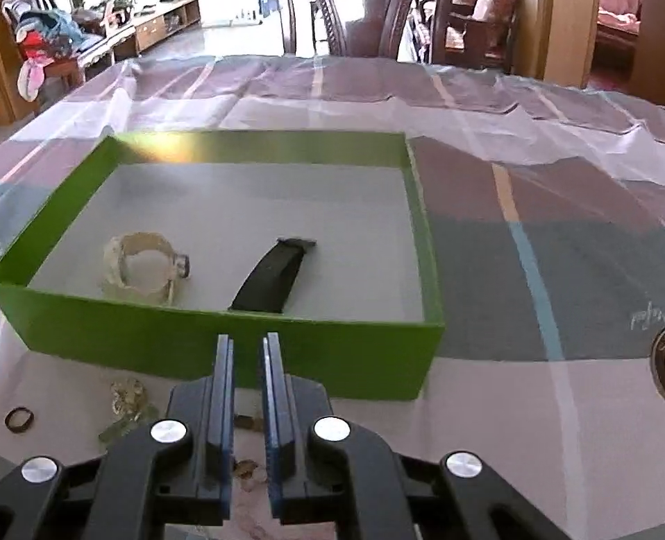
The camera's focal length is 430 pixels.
farther of the spot at (157, 516) and the spot at (278, 330): the spot at (278, 330)
deeper object, the spot at (381, 407) vs the spot at (149, 245): the spot at (149, 245)
nearest to cam (the spot at (480, 44)|the spot at (570, 233)): the spot at (570, 233)
depth of the spot at (504, 360): 27.5 centimetres
the spot at (149, 245) to the spot at (570, 233) straight line: 38.5 centimetres
the spot at (278, 330) to the spot at (157, 516) dist: 14.6 centimetres
